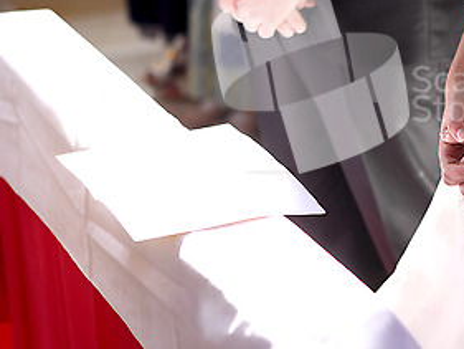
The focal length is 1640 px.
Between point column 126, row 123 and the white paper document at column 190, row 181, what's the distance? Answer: 0.17 metres
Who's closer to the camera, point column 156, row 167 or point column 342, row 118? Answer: point column 156, row 167
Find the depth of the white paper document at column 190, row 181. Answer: 1.75 metres
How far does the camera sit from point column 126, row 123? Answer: 1.87 metres
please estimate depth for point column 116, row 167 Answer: 1.77 metres
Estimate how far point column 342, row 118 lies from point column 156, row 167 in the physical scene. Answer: 0.74 metres
